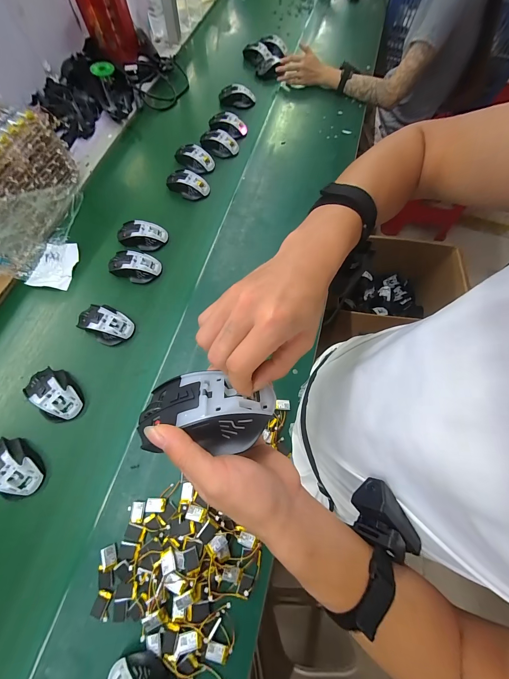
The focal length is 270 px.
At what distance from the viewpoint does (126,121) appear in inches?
33.53

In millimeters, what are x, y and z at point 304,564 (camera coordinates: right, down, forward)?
(36, 162, 197)

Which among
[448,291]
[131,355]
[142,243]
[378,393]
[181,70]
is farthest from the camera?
[448,291]

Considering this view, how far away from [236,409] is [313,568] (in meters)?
0.127

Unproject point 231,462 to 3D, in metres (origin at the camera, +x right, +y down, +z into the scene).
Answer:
(-0.016, 0.088, 0.195)

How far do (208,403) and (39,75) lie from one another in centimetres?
135.2

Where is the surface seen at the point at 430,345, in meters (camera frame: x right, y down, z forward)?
(0.150, 0.005, 0.233)

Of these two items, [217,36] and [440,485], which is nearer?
[440,485]

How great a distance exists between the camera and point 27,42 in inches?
32.89

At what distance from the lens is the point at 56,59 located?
0.867 m

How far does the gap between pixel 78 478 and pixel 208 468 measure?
0.453m

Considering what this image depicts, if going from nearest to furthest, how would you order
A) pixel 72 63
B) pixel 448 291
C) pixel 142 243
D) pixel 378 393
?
pixel 378 393
pixel 142 243
pixel 72 63
pixel 448 291

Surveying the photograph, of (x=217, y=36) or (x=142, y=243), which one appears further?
(x=217, y=36)

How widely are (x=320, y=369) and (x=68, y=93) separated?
1.178 meters

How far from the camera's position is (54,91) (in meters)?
0.842

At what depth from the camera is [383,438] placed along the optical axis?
0.257 metres

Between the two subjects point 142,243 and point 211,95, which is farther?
point 211,95

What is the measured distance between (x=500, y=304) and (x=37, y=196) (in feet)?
2.870

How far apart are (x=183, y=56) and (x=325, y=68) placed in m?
0.546

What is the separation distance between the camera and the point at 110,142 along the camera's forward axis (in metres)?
0.831

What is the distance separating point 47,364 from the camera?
0.560 meters

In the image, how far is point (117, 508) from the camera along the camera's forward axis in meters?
0.470

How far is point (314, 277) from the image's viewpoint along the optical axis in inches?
8.19
